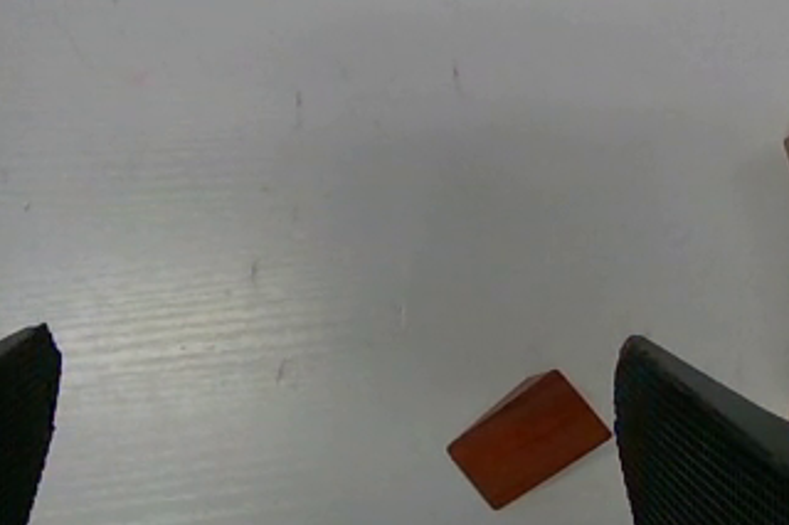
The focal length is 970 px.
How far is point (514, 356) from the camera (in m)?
0.37
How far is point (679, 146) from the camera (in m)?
0.39
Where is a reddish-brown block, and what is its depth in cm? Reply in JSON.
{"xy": [546, 427], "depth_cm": 33.5}
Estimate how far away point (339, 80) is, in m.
0.38
